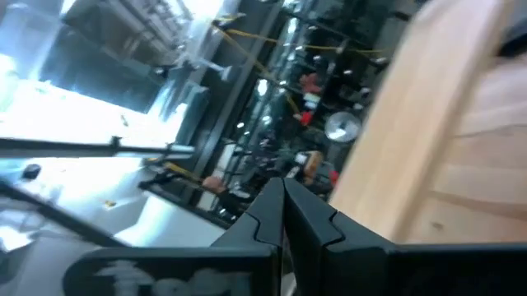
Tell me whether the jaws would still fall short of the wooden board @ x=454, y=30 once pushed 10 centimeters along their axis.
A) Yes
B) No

A) Yes

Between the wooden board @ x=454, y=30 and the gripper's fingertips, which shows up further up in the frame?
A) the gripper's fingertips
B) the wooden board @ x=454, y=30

B) the wooden board @ x=454, y=30

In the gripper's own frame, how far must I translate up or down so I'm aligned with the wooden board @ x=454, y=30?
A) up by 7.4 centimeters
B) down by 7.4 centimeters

A) up by 7.4 centimeters

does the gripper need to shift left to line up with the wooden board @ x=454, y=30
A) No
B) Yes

A) No

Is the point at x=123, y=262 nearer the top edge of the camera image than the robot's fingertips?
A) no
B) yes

A) no

